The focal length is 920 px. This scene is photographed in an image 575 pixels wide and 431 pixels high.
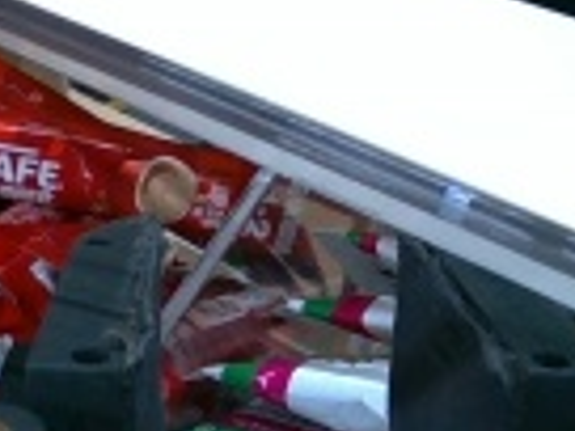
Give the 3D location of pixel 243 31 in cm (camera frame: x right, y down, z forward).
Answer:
(-0.9, -3.6, 18.2)

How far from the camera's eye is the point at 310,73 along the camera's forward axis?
0.17m

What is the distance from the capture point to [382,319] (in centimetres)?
17.8

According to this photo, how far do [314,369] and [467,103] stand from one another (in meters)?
0.05

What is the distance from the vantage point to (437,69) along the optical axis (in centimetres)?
17.5

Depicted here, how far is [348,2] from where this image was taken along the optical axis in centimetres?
19.5

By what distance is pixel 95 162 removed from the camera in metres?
0.19

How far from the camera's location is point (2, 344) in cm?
16.6

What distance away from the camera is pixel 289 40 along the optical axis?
0.18m

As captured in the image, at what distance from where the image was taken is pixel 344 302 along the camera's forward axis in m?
0.18

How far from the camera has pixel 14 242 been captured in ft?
0.54

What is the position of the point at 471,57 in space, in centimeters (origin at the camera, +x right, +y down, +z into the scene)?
(3.4, -3.0, 18.0)

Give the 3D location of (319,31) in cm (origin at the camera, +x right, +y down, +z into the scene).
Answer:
(0.6, -3.6, 18.4)
